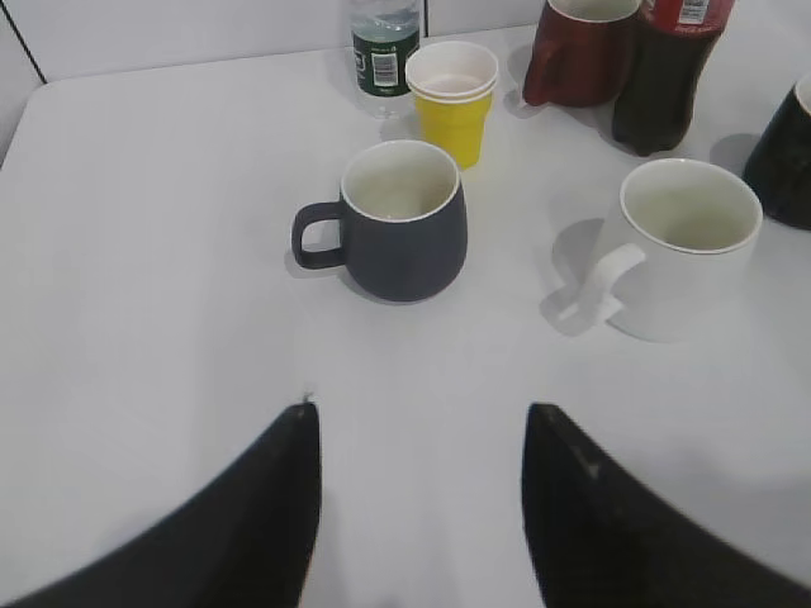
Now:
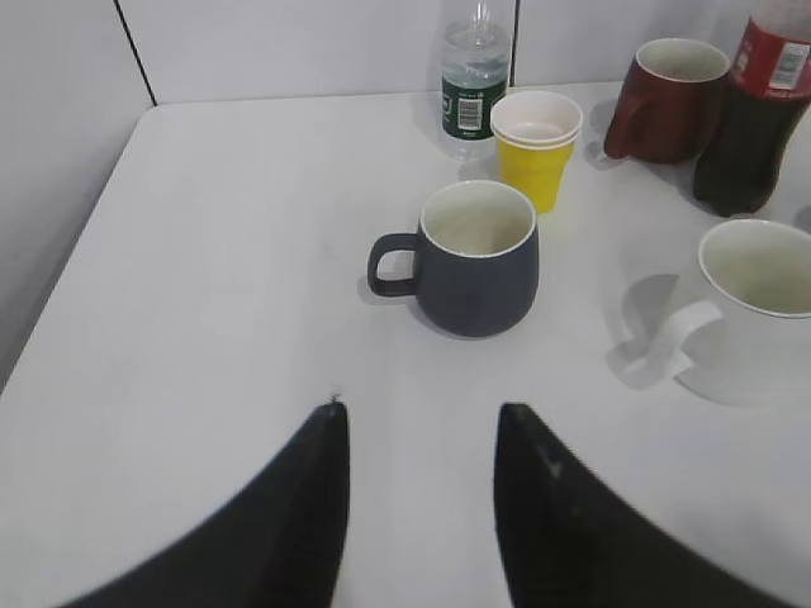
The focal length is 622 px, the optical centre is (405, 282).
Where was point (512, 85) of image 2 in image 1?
[426, 35]
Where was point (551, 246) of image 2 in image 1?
[478, 201]
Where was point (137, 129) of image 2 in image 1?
[27, 111]
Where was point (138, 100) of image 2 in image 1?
[24, 79]
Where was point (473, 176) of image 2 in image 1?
[393, 135]
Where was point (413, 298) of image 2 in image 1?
[344, 268]
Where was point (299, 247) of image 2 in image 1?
[219, 225]
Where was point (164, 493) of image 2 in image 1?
[98, 499]
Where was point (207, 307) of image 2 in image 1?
[124, 298]
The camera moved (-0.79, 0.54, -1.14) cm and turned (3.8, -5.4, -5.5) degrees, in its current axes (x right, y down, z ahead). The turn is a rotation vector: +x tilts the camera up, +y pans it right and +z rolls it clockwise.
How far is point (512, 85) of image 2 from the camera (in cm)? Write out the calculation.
Match in image 1: (426, 35)
Lens distortion: small
With the camera's turn undone = (426, 35) rotated by (-3.8, 5.4, 5.5) degrees = (505, 85)
Disparity in x = 505 − 512 = -7 px, too small to triangulate
Estimated depth ≈ 69.5 cm
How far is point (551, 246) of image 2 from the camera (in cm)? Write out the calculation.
Match in image 1: (478, 201)
Lens distortion: small
With the camera's turn undone = (478, 201) rotated by (-3.8, 5.4, 5.5) degrees = (543, 252)
Disparity in x = 543 − 551 = -8 px, too small to triangulate
Estimated depth ≈ 50.8 cm
